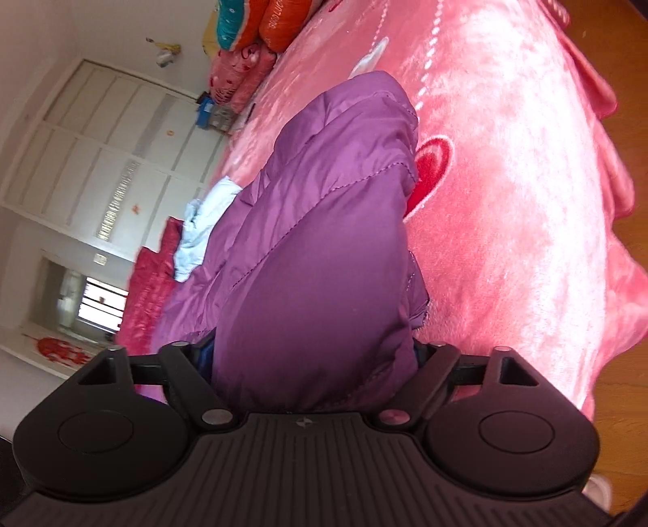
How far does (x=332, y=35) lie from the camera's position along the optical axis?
1.856ft

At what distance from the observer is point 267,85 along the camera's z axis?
3.502ft

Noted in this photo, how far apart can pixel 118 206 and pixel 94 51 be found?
1.564 meters

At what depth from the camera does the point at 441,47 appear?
20.1 centimetres

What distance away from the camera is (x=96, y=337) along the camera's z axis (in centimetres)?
277.0

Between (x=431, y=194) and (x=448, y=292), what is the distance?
0.066 m

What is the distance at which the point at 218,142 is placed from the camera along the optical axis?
2545mm

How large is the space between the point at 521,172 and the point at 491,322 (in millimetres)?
80

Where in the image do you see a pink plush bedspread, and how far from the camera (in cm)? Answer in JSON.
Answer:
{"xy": [506, 202], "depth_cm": 13.1}

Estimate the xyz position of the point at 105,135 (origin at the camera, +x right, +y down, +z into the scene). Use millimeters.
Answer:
(-1842, -1144, 2056)

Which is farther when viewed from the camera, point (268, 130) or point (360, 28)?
point (268, 130)

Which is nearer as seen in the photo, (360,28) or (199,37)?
(360,28)

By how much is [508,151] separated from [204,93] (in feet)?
8.975

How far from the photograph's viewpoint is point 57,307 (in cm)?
242.8

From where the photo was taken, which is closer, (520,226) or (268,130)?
(520,226)

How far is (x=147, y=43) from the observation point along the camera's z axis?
165.1 cm

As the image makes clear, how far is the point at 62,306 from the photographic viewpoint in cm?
246.9

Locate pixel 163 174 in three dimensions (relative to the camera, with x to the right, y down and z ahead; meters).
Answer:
(-1.293, -0.775, 2.325)
